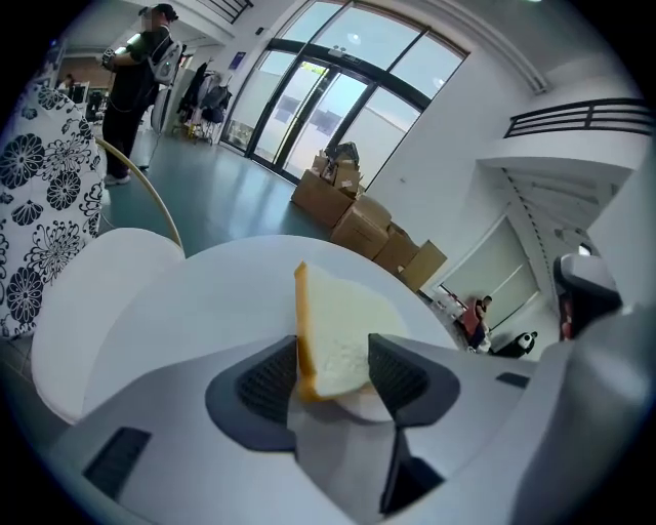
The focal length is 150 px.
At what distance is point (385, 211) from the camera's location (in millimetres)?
2116

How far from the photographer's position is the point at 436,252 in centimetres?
258.4

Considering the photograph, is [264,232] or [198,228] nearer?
[198,228]

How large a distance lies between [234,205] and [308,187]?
41.85 inches

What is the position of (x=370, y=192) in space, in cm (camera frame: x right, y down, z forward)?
(69.2, -118.2, 247.0)

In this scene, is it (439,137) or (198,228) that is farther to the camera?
(439,137)

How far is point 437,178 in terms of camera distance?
2.089 meters

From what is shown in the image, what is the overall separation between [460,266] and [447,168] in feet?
6.299

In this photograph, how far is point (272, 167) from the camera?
9.172 feet

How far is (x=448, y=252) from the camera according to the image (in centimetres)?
258.2

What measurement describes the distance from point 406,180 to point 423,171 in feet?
1.108

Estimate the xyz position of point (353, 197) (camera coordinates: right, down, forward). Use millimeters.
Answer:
(328, -909, 2090)

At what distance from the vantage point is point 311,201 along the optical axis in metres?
2.168

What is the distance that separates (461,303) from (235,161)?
18.806 feet

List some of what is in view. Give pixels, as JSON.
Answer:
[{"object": "bread", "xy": [334, 323]}, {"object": "plate", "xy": [361, 405]}]

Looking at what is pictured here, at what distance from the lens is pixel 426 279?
2.799 meters

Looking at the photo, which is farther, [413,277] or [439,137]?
[413,277]

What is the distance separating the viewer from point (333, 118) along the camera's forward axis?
2.213 m
